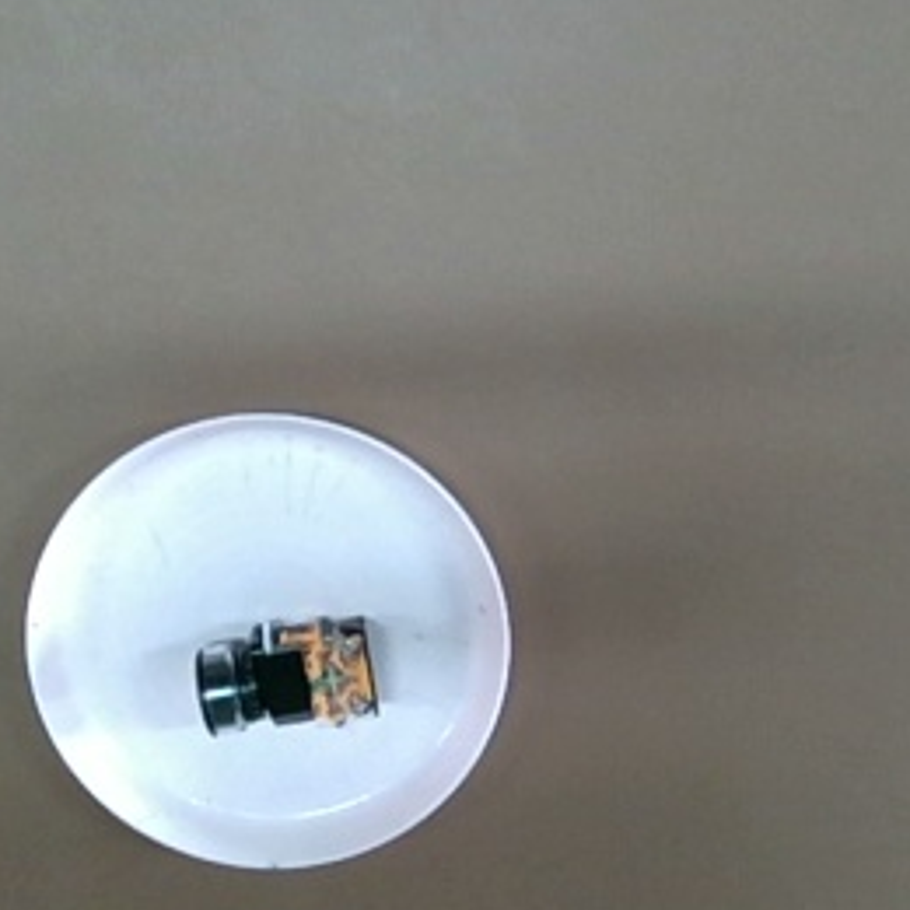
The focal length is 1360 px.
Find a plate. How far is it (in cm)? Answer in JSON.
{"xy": [239, 523], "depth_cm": 52.2}
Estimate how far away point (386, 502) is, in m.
0.517
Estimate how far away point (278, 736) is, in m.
0.543
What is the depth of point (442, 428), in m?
0.516
